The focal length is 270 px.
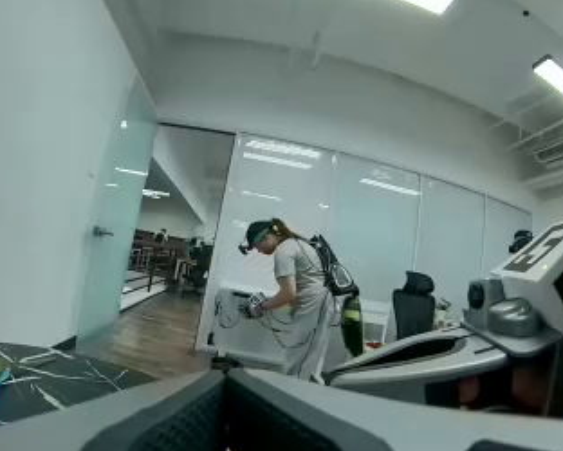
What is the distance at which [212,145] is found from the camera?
10.183 ft

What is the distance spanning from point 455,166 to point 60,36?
13.217 ft

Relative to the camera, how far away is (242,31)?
2569 millimetres

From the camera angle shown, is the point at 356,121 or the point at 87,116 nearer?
the point at 87,116

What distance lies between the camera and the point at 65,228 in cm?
142.9

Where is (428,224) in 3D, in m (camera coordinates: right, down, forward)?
(1.718, -0.015, 3.128)

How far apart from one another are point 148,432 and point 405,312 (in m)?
2.331

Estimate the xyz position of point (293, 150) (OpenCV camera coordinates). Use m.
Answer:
(0.143, -0.823, 2.994)

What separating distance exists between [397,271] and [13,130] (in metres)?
3.450

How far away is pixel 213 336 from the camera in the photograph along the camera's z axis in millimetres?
2144

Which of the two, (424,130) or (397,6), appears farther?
(424,130)

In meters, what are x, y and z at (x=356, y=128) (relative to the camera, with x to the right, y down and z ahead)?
(0.864, -1.078, 3.039)

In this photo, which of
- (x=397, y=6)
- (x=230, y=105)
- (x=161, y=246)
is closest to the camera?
(x=397, y=6)

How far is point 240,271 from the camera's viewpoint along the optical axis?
2.732 meters

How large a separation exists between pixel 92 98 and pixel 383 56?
2.910 metres

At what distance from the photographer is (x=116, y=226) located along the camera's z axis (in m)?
2.156

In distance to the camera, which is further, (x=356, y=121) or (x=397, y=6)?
(x=356, y=121)

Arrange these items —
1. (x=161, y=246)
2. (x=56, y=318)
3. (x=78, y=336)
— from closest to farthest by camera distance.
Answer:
(x=56, y=318)
(x=78, y=336)
(x=161, y=246)

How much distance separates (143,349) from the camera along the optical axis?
7.023ft

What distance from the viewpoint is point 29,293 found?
112.0 cm

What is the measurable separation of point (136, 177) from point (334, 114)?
7.383 ft

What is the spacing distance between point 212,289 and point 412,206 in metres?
2.413

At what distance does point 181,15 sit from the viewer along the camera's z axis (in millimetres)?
2292
